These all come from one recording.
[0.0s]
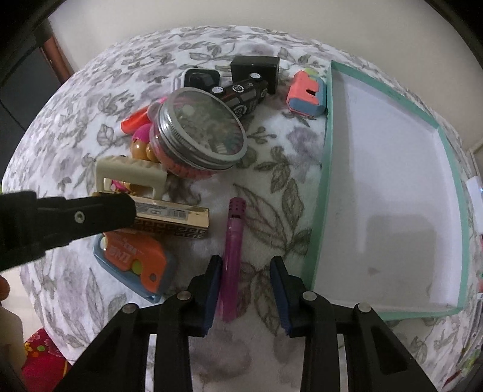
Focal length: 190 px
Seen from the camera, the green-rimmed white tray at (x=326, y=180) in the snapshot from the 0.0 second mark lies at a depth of one hundred twenty-three millimetres.
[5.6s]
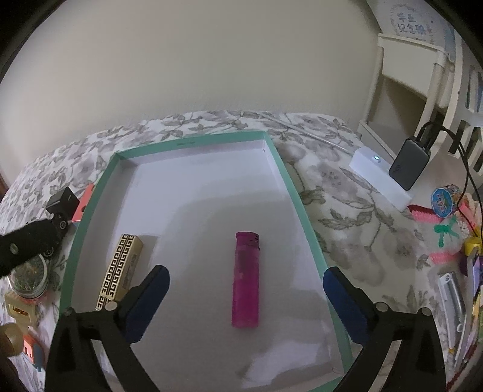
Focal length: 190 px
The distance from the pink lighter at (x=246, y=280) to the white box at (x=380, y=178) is two hundred thirty-five millimetres.
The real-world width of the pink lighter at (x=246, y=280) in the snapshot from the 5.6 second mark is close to twenty millimetres.
